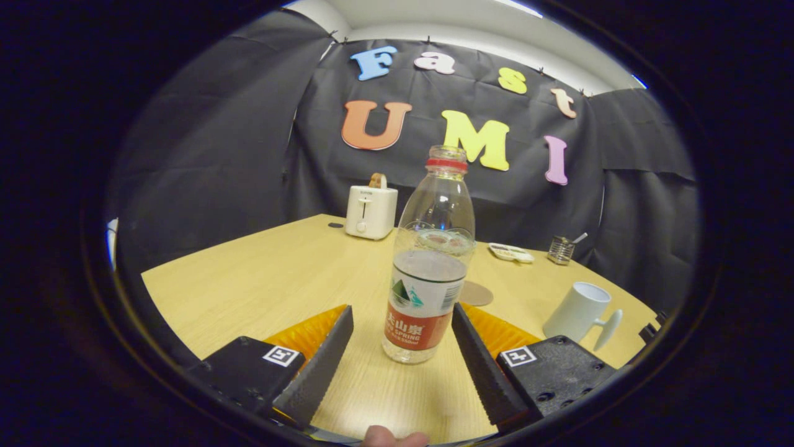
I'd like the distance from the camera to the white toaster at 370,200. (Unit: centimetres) Roughly 59.6 cm.
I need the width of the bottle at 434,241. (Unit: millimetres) Roughly 57 mm.
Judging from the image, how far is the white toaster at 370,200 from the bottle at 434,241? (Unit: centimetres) Roughly 48.7 cm.
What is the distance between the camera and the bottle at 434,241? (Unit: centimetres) Roughly 13.4 cm.
